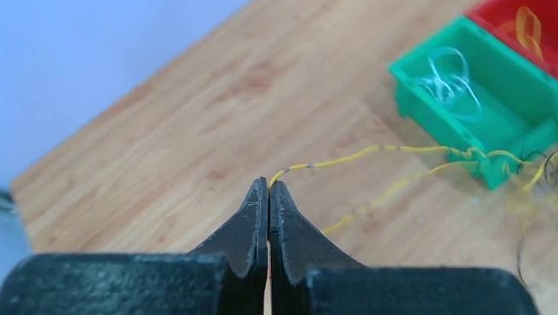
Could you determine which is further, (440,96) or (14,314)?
(440,96)

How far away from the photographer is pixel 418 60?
17.62 inches

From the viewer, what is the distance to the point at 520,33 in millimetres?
483

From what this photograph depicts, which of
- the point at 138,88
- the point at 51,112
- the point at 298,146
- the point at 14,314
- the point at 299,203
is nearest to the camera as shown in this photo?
the point at 14,314

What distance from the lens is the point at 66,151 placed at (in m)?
0.603

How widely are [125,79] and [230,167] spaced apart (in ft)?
0.831

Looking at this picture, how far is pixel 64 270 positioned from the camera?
0.110 feet

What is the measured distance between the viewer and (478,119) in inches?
18.62

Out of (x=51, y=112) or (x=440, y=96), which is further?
(x=51, y=112)

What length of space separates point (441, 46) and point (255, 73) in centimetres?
27.5

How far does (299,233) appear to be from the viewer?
0.091 metres

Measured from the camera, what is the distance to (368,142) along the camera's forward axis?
497 mm

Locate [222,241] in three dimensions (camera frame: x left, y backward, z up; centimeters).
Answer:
(1.3, -8.5, -2.0)

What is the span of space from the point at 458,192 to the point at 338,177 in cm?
14.7

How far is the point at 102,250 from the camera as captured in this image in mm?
518

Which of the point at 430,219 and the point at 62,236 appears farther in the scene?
the point at 62,236

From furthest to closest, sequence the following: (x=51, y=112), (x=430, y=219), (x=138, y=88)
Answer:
(x=138, y=88)
(x=51, y=112)
(x=430, y=219)

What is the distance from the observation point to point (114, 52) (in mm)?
559

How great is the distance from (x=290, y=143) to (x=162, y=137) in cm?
20.9

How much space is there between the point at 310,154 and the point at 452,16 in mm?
307

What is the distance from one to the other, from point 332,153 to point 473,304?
47.2 cm

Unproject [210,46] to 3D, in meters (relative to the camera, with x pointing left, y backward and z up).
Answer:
(0.121, -0.626, 0.195)

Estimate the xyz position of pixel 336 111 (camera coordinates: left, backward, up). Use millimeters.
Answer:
(-82, -526, 68)
